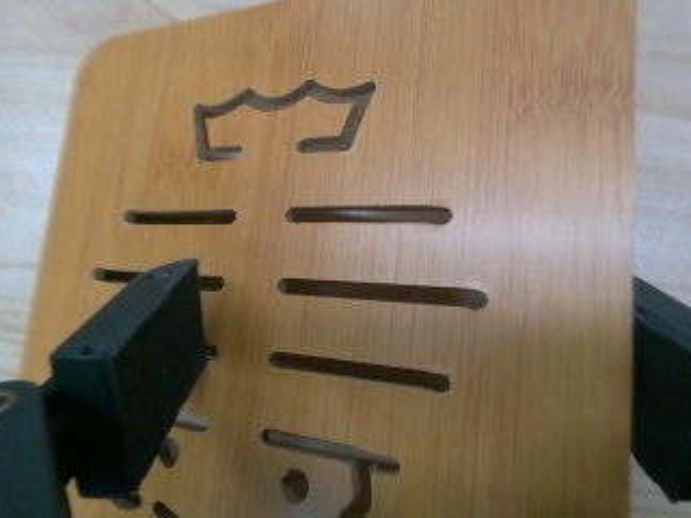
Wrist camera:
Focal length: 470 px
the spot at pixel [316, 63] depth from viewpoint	10 cm
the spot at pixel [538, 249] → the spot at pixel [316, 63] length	6 cm
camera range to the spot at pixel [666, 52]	12 cm
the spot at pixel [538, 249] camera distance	8 cm
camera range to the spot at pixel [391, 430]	8 cm
